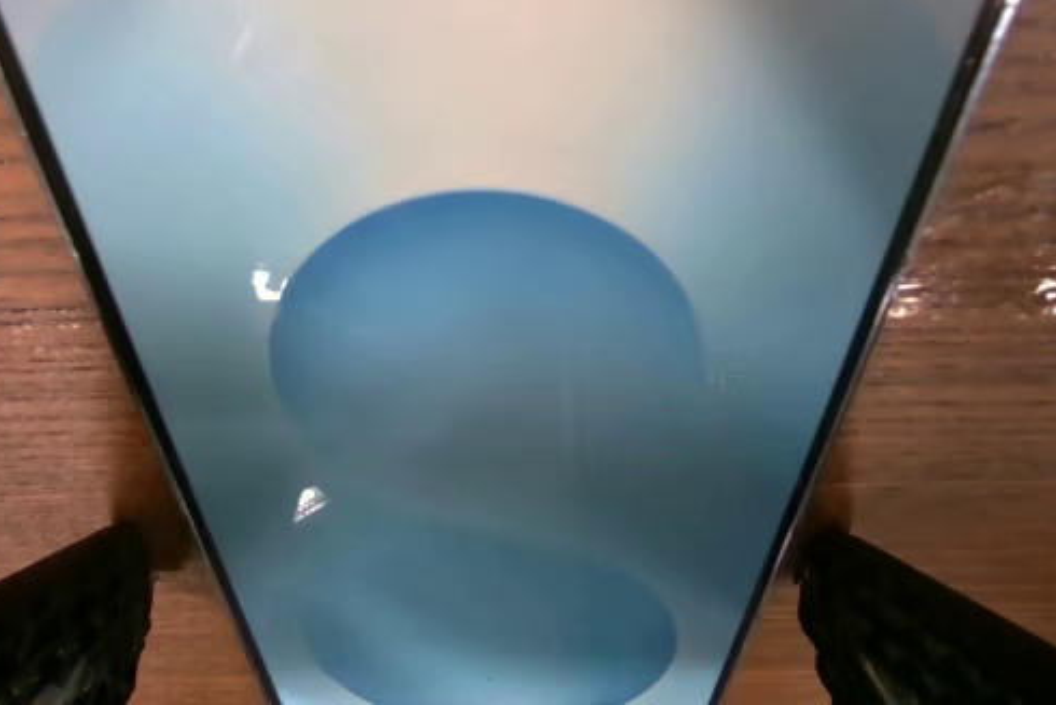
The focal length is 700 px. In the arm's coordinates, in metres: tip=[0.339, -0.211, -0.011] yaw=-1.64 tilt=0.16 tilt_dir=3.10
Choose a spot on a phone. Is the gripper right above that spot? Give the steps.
Phone: at (490, 177)
Spot straight below the gripper: (481, 566)
Error right in the image: about 0.000 m
Error up in the image: about 0.056 m
Image right, in the arm's axes = (cos(yaw), sin(yaw)) = (cos(-1.64), sin(-1.64)) = (-0.069, -0.998)
Image up, in the arm's axes = (-sin(yaw), cos(yaw)) = (0.998, -0.069)
Move = error right * image right + error up * image up = 0.000 * (-0.069, -0.998) + 0.056 * (0.998, -0.069) = (0.056, -0.004) m
Goal = tip + move = (0.339, -0.211) + (0.056, -0.004) = (0.395, -0.215) m
Length of the move = sqrt(0.056^2 + (-0.004)^2) = 0.056 m
Lined up (within 0.02 m)? 0.056 >= 0.02, so no
